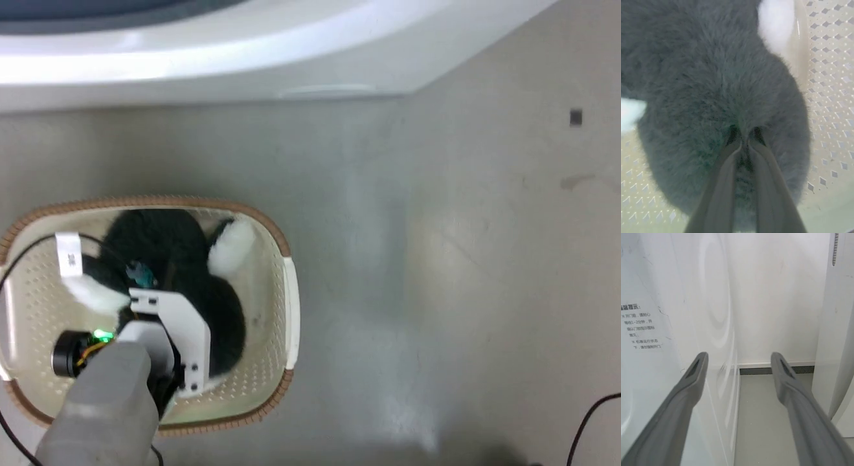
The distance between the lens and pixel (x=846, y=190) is 14 cm.
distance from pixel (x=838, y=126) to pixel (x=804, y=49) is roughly 10 cm
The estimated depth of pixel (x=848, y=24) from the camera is 13 cm.
